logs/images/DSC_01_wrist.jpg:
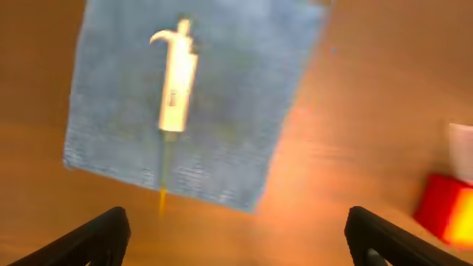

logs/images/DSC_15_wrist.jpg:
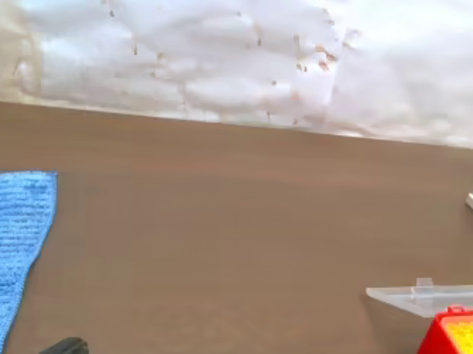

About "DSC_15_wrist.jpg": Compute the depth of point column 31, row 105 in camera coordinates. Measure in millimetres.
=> 568
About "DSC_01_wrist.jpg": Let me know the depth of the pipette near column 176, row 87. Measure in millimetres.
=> 296
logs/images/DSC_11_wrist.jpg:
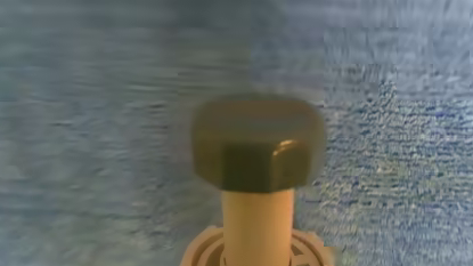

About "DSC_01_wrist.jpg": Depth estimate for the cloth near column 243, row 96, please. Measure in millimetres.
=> 321
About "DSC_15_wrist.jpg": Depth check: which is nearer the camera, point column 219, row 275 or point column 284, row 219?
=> point column 219, row 275
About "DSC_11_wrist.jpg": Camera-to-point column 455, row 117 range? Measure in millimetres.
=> 128
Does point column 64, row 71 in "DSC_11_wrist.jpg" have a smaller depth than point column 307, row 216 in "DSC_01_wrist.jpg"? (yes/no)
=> Yes.
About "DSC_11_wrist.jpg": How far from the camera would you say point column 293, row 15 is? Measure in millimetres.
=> 127
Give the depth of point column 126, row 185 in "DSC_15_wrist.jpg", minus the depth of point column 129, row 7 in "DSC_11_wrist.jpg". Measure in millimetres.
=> 319
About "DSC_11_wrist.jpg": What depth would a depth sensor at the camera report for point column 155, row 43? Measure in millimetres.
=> 135
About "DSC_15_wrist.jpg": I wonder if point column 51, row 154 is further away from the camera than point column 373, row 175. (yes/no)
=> No.
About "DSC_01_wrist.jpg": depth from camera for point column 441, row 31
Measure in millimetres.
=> 317
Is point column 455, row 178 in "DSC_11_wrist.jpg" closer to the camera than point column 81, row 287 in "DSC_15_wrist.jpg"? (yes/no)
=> Yes.
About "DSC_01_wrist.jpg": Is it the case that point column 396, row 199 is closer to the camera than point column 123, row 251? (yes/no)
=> No.
